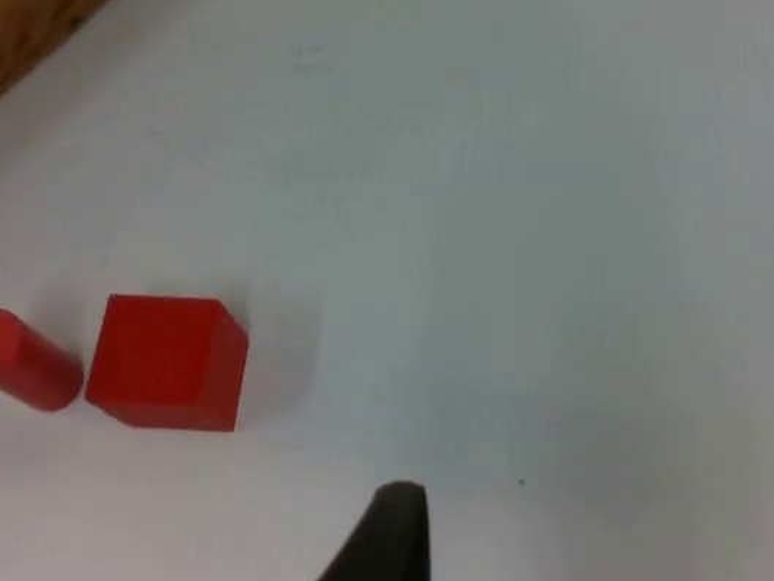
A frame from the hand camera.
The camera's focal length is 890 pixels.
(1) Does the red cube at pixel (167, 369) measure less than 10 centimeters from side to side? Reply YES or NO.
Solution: YES
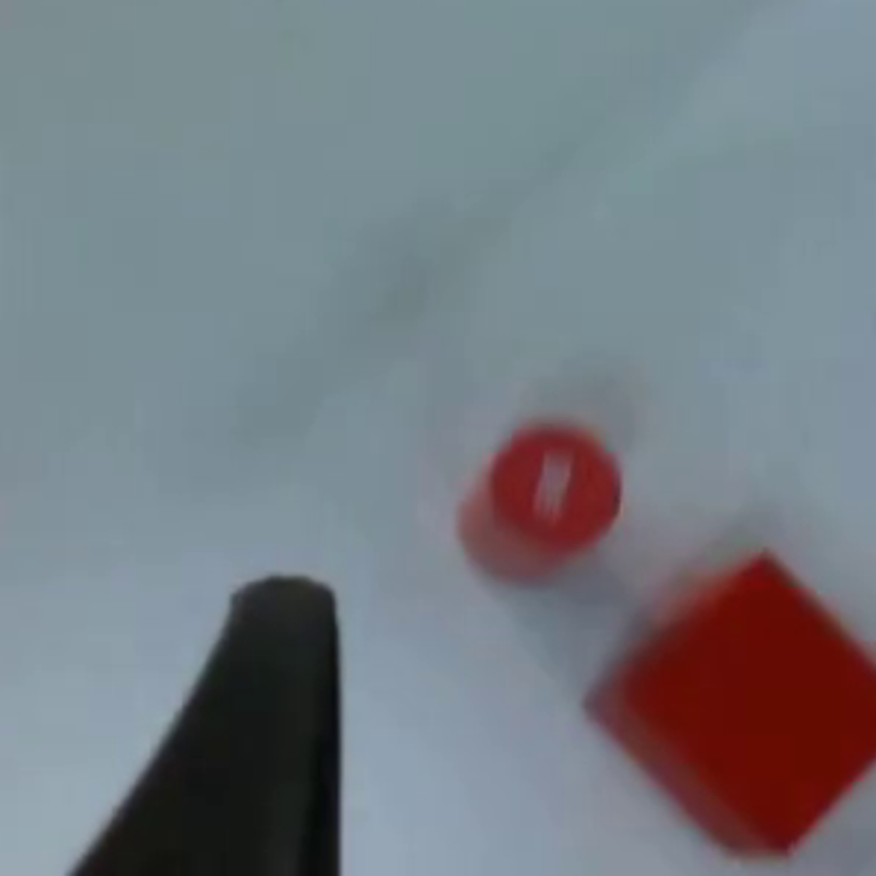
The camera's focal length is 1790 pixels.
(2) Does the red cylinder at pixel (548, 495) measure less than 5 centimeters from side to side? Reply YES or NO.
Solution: YES
